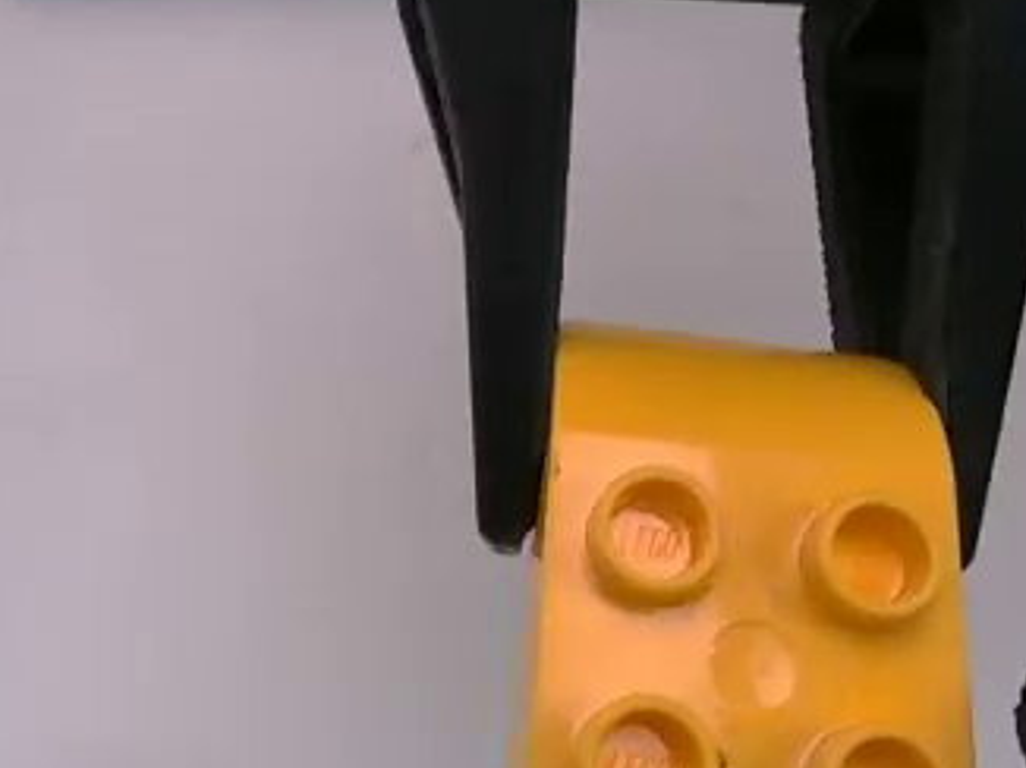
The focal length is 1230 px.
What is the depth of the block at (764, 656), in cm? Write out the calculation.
True size ~ 3.1 cm
Edge pixels: (533, 656), (964, 656)
Apparent size = 964 - 533 = 431 px
Depth = focal length * true size / apparent size = 1230 * 3.1 / 431 = 8.8 cm
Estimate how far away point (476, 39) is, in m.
0.10
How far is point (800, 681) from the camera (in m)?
0.09
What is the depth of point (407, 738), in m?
0.32
